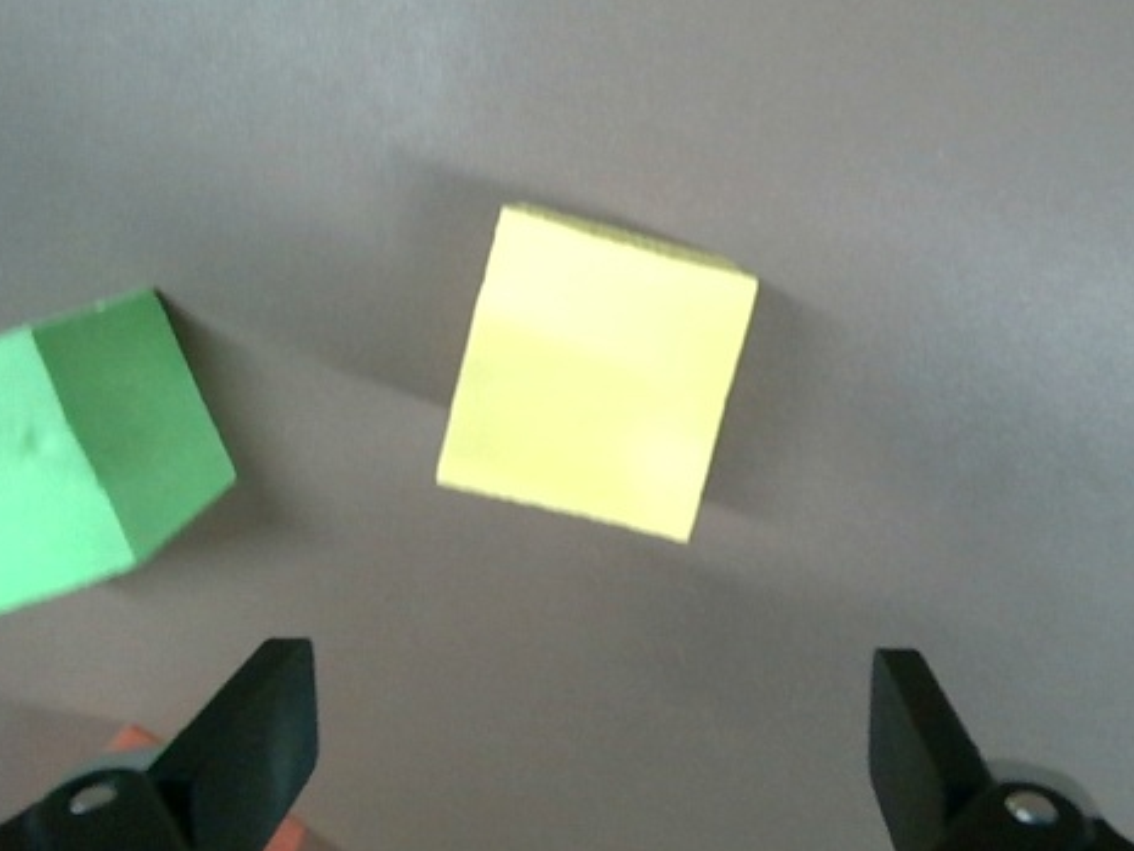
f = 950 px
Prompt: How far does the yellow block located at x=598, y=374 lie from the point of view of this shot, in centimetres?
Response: 21.2 centimetres

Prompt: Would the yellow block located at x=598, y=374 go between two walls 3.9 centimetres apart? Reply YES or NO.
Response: NO

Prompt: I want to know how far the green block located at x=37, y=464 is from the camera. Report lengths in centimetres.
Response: 21.1 centimetres

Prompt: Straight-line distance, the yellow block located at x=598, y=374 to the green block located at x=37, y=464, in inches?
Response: 5.0 inches

